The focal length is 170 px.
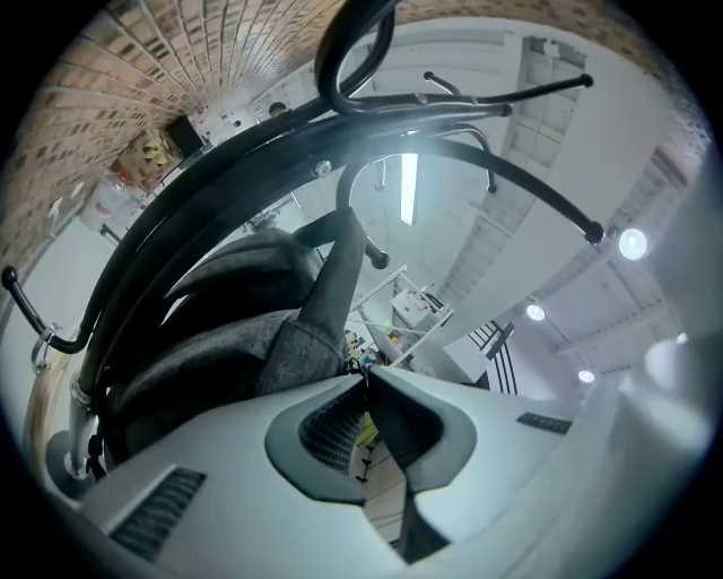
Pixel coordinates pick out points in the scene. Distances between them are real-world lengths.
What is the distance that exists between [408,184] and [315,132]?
1784 mm

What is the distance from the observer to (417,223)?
2.44 metres

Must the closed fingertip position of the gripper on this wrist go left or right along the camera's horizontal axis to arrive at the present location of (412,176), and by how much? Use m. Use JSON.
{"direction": "right", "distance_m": 0.454}

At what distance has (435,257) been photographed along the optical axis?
259.5 centimetres

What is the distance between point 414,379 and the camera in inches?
3.25

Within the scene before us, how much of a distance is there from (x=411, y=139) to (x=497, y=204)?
180.1cm

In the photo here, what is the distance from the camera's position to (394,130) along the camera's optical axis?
0.10m

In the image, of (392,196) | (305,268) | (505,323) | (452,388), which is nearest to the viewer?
(452,388)

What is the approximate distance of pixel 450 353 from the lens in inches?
126.75

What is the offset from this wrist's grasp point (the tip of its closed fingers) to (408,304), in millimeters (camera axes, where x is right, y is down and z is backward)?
(394, 99, -1398)

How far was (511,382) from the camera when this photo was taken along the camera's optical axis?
2.67 metres

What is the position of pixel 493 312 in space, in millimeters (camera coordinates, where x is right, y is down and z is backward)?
(1428, 274, -1615)

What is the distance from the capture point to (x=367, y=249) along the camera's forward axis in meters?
0.18

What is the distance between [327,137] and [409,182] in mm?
1756

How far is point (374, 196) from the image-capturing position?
2.87 metres

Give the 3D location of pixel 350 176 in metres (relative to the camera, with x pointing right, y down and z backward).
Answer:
(-0.011, -0.090, -0.123)

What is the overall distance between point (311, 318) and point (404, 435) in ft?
0.25

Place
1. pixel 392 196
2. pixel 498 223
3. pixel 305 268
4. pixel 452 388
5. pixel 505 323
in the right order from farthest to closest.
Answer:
pixel 505 323, pixel 392 196, pixel 498 223, pixel 305 268, pixel 452 388

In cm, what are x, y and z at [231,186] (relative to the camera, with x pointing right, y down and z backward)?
(-7.6, -5.8, -7.4)

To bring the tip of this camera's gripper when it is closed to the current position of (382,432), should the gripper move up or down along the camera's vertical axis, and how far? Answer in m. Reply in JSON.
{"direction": "down", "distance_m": 0.029}

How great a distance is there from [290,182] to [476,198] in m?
1.95

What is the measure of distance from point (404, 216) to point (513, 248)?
120.8cm

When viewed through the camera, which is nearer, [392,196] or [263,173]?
[263,173]

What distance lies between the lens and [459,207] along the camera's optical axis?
1663 millimetres

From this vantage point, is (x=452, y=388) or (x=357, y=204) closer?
(x=452, y=388)

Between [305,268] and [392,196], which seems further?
[392,196]

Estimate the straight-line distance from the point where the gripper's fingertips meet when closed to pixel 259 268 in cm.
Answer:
12.8
